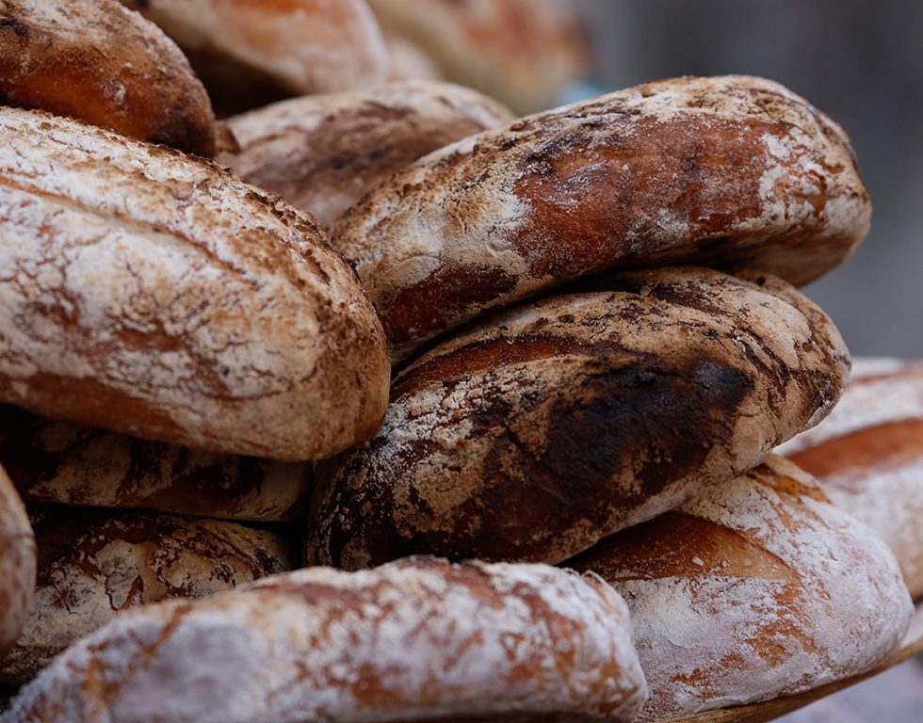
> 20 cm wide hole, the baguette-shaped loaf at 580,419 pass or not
Yep
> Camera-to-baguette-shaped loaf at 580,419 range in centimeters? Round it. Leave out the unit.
57
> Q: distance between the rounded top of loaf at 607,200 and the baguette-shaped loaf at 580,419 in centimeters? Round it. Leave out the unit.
10
